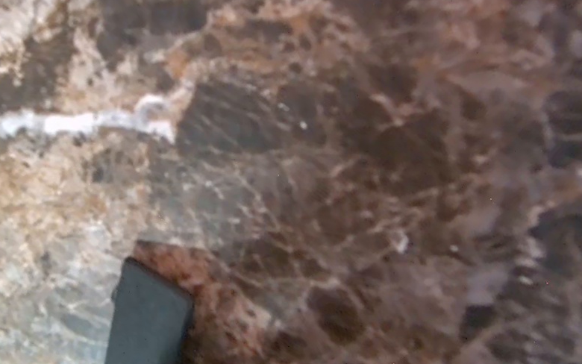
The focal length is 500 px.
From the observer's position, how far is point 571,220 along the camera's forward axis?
0.087 metres

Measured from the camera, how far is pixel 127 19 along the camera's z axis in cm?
8.9

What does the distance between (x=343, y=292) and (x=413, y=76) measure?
3.7cm

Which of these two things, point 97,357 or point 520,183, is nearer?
point 520,183

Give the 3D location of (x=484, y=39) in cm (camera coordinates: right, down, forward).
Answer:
(2.8, -2.0, 8.2)

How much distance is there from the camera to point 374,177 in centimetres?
8.9

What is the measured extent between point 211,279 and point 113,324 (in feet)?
0.078

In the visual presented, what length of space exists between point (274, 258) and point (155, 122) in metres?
0.033

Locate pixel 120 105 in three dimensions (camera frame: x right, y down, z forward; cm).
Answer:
(-3.4, -1.4, 9.3)

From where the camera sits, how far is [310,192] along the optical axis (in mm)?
91

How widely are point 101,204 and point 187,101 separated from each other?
0.028 meters

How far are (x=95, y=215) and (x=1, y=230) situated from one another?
0.026 metres

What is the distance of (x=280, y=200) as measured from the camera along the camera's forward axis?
0.304ft

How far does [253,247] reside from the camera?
3.76 inches

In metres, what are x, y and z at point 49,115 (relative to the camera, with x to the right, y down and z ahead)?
(-0.050, -0.013, 0.096)

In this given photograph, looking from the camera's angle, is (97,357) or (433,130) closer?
(433,130)

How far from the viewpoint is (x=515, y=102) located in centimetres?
8.4

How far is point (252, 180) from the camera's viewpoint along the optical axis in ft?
0.303

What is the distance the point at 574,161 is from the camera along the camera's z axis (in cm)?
8.5

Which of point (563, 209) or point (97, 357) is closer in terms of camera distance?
point (563, 209)
